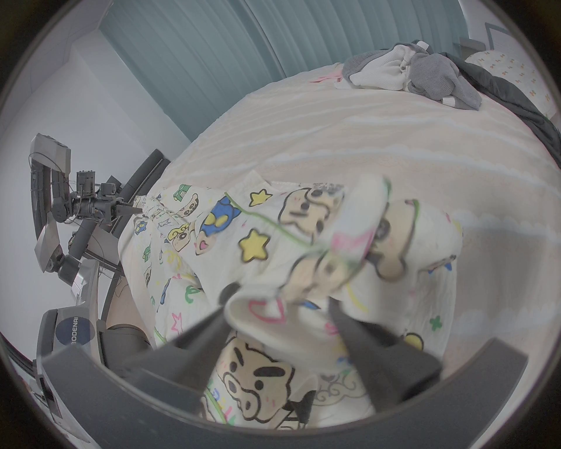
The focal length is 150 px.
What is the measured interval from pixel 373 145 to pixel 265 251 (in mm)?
161

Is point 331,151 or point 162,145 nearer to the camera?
point 331,151

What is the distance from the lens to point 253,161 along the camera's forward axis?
23.3 cm

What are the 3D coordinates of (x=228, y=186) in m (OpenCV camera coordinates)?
(-0.080, -0.060, 0.223)

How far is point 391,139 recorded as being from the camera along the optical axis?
5.26 inches

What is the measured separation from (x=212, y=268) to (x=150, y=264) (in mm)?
176

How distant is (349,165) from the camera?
14.1cm

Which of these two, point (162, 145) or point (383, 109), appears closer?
point (383, 109)

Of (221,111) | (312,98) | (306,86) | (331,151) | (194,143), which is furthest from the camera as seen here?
(221,111)

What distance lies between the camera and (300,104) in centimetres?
31.0

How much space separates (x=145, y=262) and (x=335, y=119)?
404 mm

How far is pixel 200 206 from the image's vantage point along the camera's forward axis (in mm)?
213

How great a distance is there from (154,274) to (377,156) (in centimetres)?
31.5

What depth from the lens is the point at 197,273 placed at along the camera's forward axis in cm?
12.1

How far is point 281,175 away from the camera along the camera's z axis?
0.178 metres

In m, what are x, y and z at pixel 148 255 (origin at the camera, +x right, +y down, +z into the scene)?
(-0.234, 0.055, 0.213)

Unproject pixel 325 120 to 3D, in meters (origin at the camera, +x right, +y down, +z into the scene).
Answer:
(0.075, -0.172, 0.213)

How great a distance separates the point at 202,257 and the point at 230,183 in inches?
5.38

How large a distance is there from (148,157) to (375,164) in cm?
232.3

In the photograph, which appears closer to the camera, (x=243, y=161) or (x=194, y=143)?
(x=243, y=161)

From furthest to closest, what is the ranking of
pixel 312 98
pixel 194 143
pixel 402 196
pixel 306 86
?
pixel 194 143 > pixel 306 86 > pixel 312 98 > pixel 402 196

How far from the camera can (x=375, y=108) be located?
0.588 feet

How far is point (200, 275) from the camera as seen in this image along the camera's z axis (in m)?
0.118
